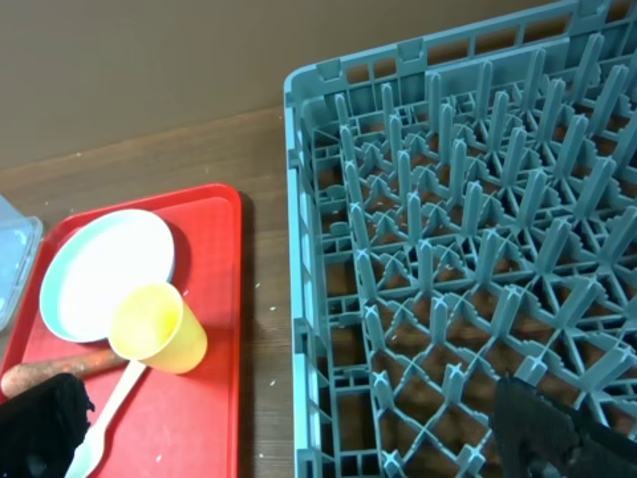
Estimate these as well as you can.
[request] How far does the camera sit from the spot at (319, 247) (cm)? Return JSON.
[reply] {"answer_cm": 45.7}
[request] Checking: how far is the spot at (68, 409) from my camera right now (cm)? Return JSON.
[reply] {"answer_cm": 8.5}
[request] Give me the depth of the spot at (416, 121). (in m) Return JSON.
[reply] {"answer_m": 0.546}
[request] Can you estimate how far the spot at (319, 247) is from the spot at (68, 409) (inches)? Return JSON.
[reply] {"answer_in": 14.8}
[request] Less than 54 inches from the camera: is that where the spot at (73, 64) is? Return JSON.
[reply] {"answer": true}
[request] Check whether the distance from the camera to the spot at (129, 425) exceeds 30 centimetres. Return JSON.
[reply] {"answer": true}
